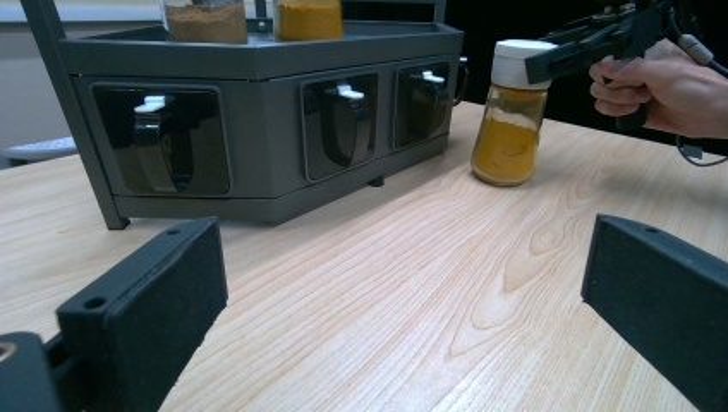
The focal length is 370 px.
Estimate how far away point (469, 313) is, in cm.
23.2
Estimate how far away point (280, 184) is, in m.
0.296
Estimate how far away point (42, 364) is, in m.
0.049
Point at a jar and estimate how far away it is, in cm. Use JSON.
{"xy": [507, 145], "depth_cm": 37.0}
